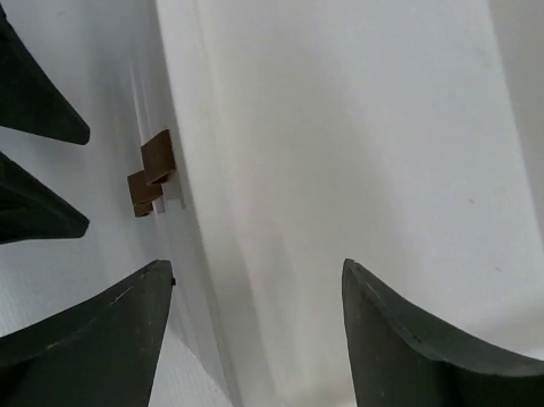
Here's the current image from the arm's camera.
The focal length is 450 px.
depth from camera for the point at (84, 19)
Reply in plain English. Relative to the camera, the point at (84, 19) sits at a depth of 42.3 centimetres.
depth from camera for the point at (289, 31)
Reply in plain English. Relative to the camera, the point at (289, 31) sits at a depth of 21.5 centimetres.
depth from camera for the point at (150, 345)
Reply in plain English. Relative to the camera, the point at (150, 345) sits at a depth of 12.5 centimetres.
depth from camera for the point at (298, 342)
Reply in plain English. Relative to the camera, the point at (298, 342) sits at a depth of 19.1 centimetres.
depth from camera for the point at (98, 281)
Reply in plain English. Relative to the camera, the point at (98, 281) sits at a depth of 39.3 centimetres.
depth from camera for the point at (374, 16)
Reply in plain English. Relative to the camera, the point at (374, 16) sits at a depth of 23.1 centimetres.
